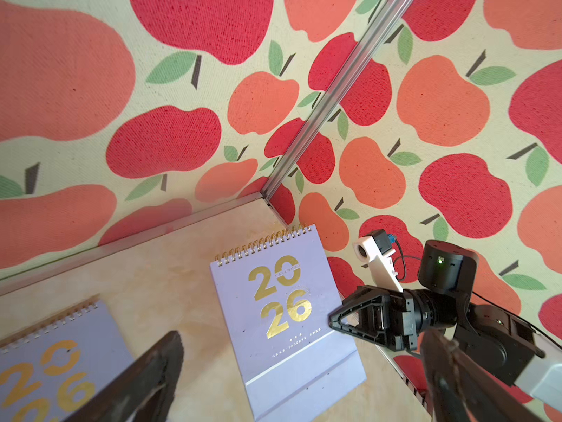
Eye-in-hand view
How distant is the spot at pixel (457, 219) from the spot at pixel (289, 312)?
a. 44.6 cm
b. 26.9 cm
a
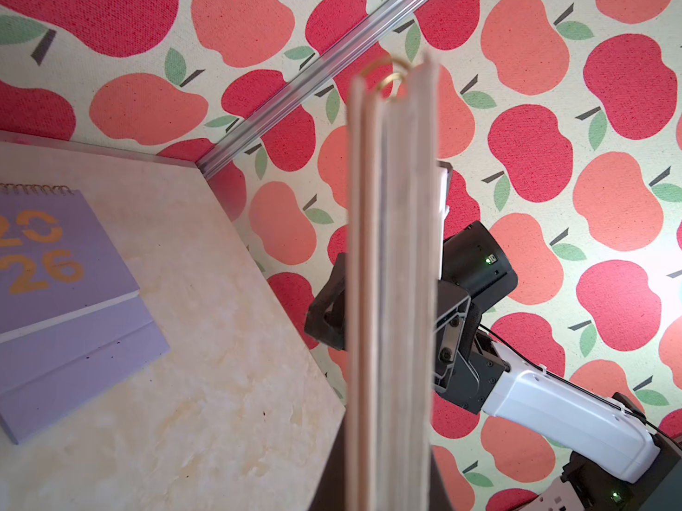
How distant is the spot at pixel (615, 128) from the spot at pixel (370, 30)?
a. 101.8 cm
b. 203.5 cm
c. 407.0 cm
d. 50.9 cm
d
